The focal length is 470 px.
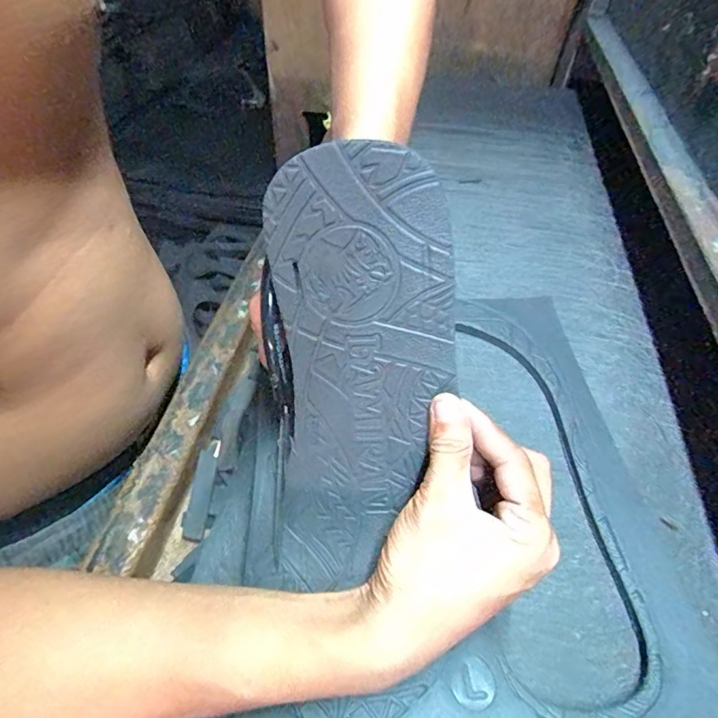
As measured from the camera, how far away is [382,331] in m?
0.245

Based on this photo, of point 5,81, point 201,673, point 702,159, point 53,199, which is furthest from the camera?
point 702,159

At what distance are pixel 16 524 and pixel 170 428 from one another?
118 mm

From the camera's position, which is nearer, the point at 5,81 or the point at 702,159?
the point at 5,81

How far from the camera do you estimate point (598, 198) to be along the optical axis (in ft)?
1.962

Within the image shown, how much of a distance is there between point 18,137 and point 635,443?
0.430m

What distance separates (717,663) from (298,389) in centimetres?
27.8

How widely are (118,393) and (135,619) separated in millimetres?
148

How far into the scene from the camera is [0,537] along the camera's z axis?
12.36 inches

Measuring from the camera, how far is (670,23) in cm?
57.9

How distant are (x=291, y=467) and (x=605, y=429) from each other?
0.819 feet

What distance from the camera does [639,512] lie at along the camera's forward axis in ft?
1.073

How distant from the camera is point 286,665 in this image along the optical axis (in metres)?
0.213

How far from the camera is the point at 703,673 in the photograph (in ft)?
0.849

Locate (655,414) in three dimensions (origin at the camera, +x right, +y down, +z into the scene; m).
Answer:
(0.240, 0.045, 0.384)

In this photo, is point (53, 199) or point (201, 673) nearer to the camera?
point (201, 673)

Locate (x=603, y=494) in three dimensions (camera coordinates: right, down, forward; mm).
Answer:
(172, 95, 333)

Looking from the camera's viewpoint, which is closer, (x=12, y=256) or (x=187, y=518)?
(x=12, y=256)

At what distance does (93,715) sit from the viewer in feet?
0.686

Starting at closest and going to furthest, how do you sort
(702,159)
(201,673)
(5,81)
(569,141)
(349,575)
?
(5,81) < (201,673) < (349,575) < (702,159) < (569,141)

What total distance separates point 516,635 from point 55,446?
0.994 feet

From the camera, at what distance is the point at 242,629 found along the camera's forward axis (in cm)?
22.4

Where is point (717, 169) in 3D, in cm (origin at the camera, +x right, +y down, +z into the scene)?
(31.0, -16.4, 41.1)
